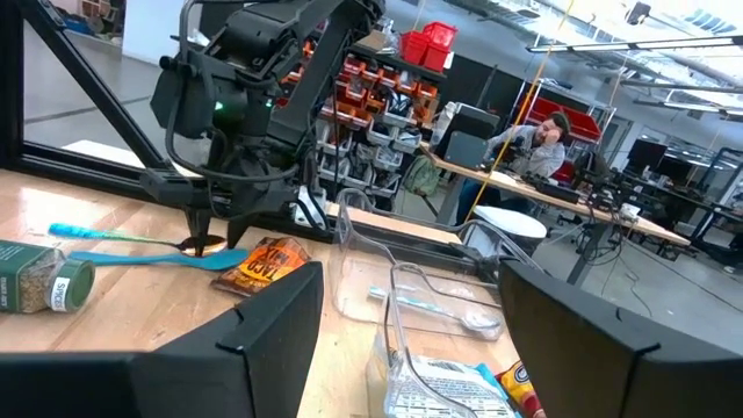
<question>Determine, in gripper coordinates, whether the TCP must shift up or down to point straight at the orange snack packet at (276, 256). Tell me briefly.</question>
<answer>It's down in the gripper's frame.</answer>
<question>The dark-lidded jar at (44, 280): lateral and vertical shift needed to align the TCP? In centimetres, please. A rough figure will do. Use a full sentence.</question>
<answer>Aiming the tool tip at the dark-lidded jar at (44, 280) without moving forward requires 27 cm to the left and 10 cm down.</answer>
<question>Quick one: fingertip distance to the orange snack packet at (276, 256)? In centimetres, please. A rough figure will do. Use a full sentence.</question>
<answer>The straight-line distance between the gripper tips and the orange snack packet at (276, 256) is 39 cm.</answer>
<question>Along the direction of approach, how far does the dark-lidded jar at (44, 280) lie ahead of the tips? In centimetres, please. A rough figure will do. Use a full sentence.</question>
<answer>The fingertips would draw even with the dark-lidded jar at (44, 280) after a forward move of 16 cm.</answer>
